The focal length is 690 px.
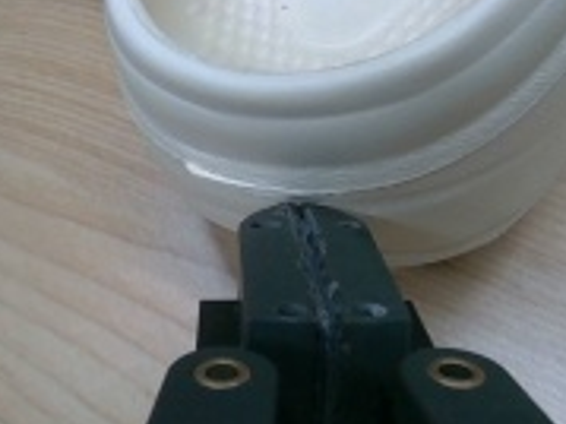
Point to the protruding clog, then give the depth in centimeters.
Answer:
(365, 11), 11.7 centimeters

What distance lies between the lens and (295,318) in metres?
0.077

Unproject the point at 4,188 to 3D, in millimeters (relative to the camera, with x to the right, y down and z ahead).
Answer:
(-72, -6, 173)

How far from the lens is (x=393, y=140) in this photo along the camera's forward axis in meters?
0.089

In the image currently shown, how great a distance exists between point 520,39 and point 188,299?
0.090 m

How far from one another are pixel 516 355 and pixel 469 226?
40 mm

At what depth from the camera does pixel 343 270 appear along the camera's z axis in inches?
3.29

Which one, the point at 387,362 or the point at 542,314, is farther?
the point at 542,314

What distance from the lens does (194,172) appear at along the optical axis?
100 mm

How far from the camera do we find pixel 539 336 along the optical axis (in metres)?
0.132

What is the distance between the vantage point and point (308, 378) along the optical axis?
7.7 cm

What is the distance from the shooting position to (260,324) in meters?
0.076

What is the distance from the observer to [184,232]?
15.7 centimetres

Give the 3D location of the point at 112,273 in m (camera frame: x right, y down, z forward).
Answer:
(-0.039, 0.014, 0.155)

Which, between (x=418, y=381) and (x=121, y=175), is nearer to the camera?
(x=418, y=381)

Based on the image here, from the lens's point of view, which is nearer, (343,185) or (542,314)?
(343,185)

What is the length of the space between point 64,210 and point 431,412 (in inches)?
4.82
